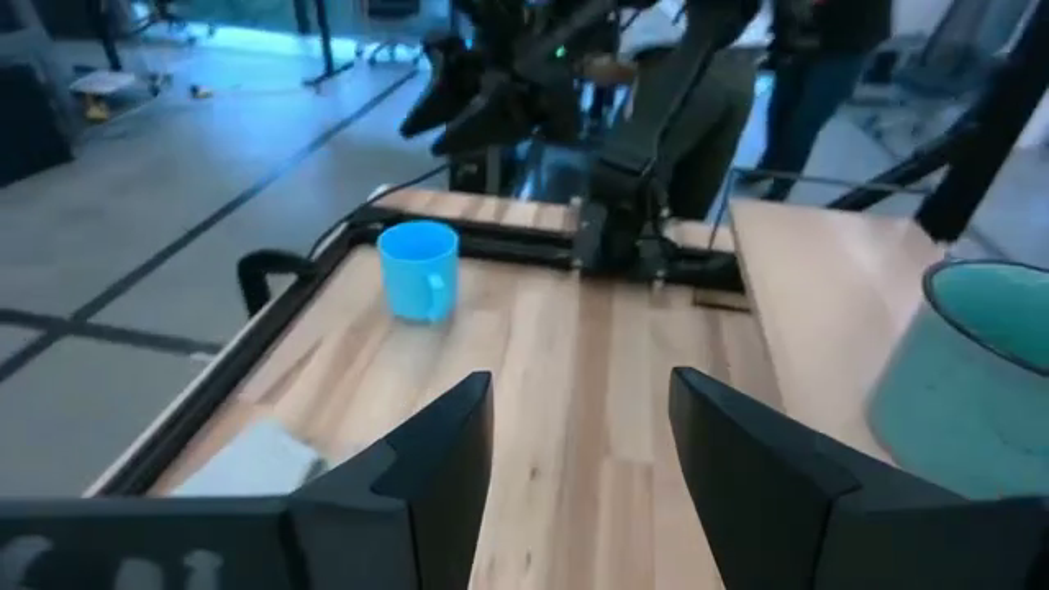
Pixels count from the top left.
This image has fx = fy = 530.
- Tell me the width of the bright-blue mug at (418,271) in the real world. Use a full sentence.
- The bright-blue mug at (418,271) is approximately 78 millimeters in width.
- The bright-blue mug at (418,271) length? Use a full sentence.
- Measured end to end, the bright-blue mug at (418,271) is approximately 116 millimeters.
